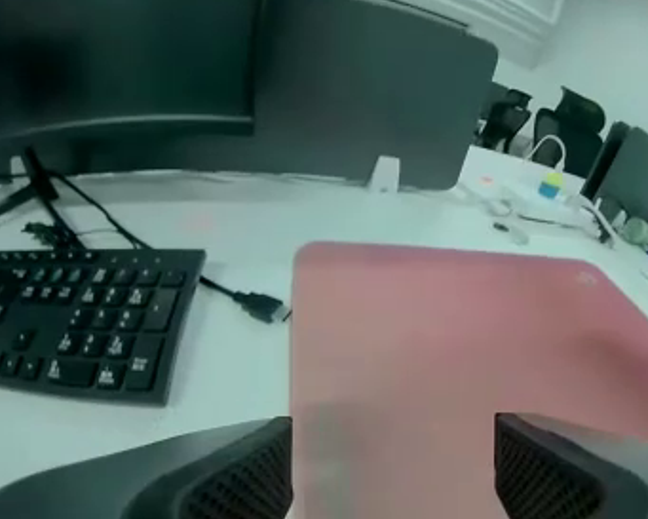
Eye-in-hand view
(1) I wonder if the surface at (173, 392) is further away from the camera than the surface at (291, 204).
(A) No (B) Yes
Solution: A
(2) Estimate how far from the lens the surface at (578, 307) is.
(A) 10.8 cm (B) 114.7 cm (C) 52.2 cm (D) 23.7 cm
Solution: D
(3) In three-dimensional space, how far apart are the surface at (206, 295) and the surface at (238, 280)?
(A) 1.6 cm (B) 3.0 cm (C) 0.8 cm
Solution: B
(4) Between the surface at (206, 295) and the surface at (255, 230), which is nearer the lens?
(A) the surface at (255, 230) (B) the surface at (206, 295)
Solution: B
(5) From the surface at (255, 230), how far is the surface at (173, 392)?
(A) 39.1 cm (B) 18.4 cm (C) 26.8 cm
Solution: B
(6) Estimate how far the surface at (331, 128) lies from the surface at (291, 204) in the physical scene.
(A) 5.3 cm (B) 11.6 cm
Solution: B
